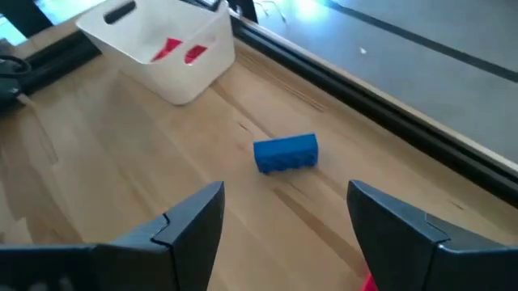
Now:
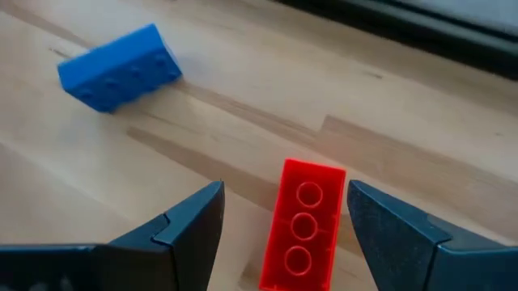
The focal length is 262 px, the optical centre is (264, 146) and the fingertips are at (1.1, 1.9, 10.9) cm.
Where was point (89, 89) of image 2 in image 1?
[266, 160]
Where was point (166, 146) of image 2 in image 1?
[297, 207]
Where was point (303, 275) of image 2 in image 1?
out of view
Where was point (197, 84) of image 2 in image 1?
[324, 172]
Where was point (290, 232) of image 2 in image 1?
out of view
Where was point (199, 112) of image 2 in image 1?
[323, 192]
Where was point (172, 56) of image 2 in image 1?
[318, 154]
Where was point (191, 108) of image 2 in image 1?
[318, 187]
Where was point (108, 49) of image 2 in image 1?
[285, 141]
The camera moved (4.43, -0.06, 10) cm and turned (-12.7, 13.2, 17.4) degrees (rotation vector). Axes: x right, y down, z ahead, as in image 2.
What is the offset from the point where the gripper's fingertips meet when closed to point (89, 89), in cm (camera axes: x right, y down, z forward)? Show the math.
Same point in image 1: (266, 160)
Lens distortion: small
With the camera's turn undone = (266, 160) rotated by (12.7, -13.2, -17.4) degrees = (200, 110)
Shift in x = 200 − 89 = 111 px
Pixels from centre = 200 − 264 = -64 px
Depth = (focal length × move right − pixels from centre × move ahead) / shift = (262 × 4.43 − (-64) × 10) / 111 = (1160.66 − (-640)) / 111 = 1800.66 / 111 = 16.2 cm
Right of the camera ≈ -11.0 cm
Down from the camera ≈ -3.6 cm
Offset = (right, down, depth) − fingertips = (-11.0, -3.6, 16.2) − (1.1, 1.9, 10.9) = (-12.1, -5.5, 5.3) cm
Between the fingers? no
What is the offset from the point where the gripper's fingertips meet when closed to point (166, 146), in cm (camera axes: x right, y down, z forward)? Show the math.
Same point in image 1: (297, 207)
Lens distortion: small
With the camera's turn undone = (297, 207) rotated by (12.7, -13.2, -17.4) degrees = (245, 145)
Shift in x = 245 − 166 = 79 px
Pixels from centre = 245 − 264 = -19 px
Depth = (focal length × move right − pixels from centre × move ahead) / shift = (262 × 4.43 − (-19) × 10) / 79 = (1160.66 − (-190)) / 79 = 1350.66 / 79 = 17.1 cm
Right of the camera = (x − centre x) × depth / focal length = (166 − 264) × 17.1 / 262 = -6.4 cm
Down from the camera = (y − centre y) × depth / focal length = (146 − 146) × 17.1 / 262 = 0.0 cm
Offset = (right, down, depth) − fingertips = (-6.4, 0.0, 17.1) − (1.1, 1.9, 10.9) = (-7.5, -1.9, 6.2) cm
Between the fingers? no
